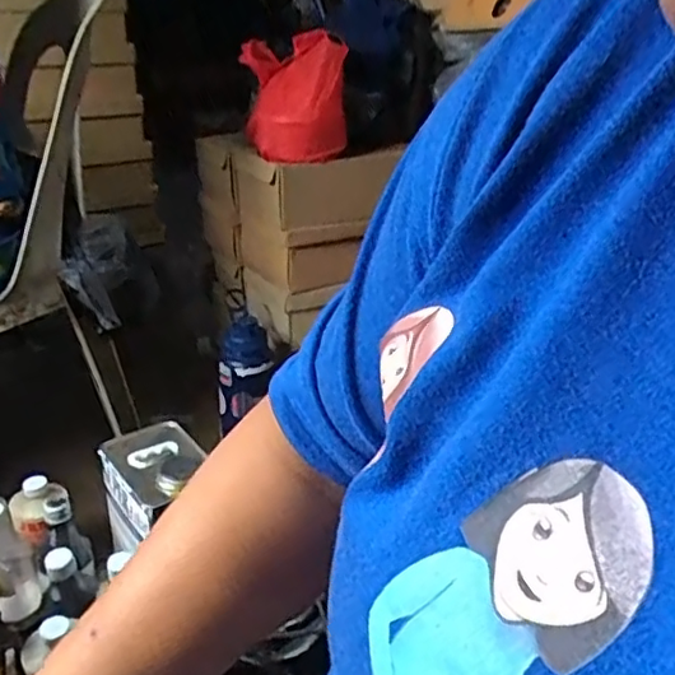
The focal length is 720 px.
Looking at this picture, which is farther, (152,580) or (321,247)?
(321,247)

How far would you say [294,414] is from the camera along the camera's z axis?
0.357 m

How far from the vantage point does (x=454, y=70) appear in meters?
1.234

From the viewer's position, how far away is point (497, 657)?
0.554 feet

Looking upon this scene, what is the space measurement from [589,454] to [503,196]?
0.264ft

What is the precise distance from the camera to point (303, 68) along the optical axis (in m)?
1.077

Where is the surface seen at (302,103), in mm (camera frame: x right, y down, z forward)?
(-53, -353, 1088)

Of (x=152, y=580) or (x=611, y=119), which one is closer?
(x=611, y=119)

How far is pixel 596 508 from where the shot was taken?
0.171m

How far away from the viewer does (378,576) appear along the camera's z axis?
0.656ft

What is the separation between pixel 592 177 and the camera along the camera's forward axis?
7.58 inches

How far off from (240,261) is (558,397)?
1.148m

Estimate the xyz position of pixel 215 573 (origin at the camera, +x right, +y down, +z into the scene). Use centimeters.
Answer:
(-5.8, 11.2, 34.1)

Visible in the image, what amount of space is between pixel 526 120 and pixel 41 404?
1541 millimetres

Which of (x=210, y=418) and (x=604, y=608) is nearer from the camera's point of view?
(x=604, y=608)

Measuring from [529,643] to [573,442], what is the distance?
4.9 cm

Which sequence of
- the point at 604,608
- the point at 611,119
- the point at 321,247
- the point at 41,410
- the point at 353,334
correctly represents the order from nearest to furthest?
the point at 604,608 < the point at 611,119 < the point at 353,334 < the point at 321,247 < the point at 41,410

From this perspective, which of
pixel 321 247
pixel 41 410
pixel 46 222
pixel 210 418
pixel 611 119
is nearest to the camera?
pixel 611 119

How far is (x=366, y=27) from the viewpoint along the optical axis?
1158 mm

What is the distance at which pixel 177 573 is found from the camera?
1.107 ft

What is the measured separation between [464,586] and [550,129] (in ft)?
0.419

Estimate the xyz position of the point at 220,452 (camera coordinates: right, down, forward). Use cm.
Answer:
(-6.1, 6.0, 37.5)

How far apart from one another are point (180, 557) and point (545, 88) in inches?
10.14
